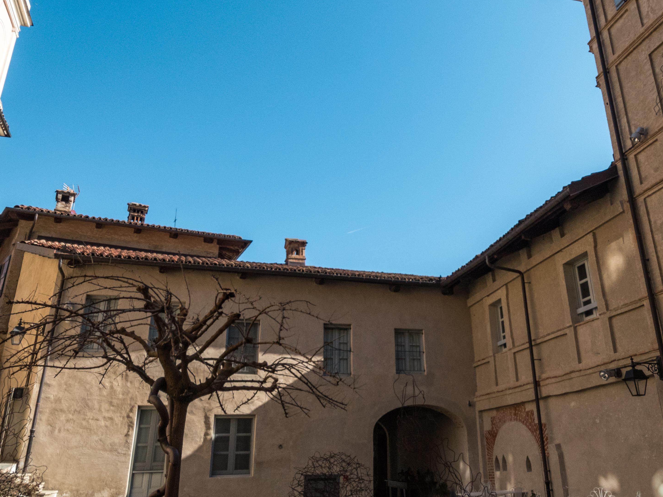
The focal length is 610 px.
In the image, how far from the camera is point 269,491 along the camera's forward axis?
1426cm

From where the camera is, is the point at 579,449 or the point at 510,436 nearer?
the point at 579,449

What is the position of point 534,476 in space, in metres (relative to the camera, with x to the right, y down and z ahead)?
(4.23, 4.67, 12.57)

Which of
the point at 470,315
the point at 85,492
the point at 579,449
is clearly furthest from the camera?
the point at 470,315

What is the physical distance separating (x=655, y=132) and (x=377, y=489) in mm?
13618

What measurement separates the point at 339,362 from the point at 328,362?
302 millimetres

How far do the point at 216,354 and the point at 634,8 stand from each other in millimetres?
11549

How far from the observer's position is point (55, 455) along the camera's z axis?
13616 mm

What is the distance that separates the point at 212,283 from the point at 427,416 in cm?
738

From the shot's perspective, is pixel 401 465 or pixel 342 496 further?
pixel 401 465

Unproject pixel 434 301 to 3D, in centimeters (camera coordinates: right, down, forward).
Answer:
(286, 139, 1643)

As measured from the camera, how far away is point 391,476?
18.7m

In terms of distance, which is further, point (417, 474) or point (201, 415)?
point (417, 474)

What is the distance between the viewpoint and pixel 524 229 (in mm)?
12356

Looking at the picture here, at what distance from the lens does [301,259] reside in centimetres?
2002

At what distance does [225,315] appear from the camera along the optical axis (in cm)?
1156

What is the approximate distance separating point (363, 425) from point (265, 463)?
2.42 meters

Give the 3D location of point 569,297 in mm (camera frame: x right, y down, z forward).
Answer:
(4748, 953, 11796)

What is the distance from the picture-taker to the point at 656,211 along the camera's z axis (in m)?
9.65

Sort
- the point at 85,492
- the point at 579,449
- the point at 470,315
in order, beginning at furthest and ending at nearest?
the point at 470,315
the point at 85,492
the point at 579,449

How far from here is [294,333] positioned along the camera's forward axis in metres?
15.2

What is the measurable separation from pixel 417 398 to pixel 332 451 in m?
2.47

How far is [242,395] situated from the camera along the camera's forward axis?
14.8 m
